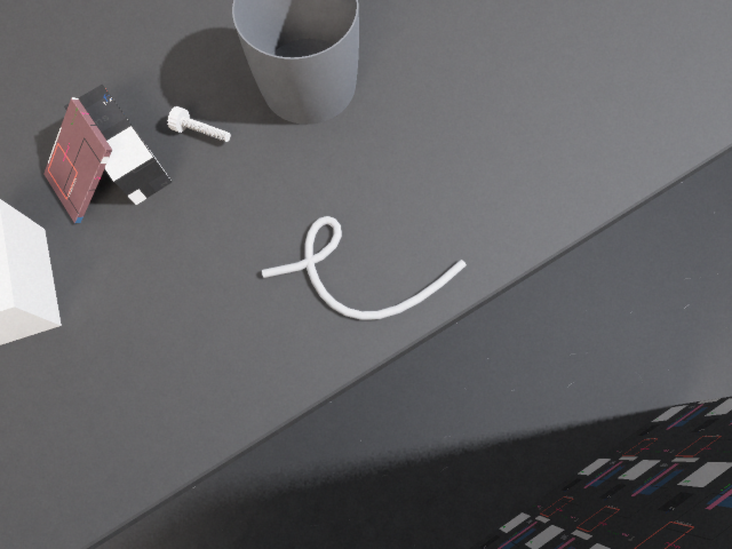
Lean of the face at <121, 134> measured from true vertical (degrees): 90°
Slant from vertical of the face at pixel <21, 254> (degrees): 0°
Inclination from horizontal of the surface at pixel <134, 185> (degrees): 90°
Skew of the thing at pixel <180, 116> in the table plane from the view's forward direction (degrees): 65°
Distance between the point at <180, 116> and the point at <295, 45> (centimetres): 11.8 centimetres
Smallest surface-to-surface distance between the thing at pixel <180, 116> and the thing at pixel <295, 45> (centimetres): 4.1 centimetres
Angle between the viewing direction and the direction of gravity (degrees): 18°
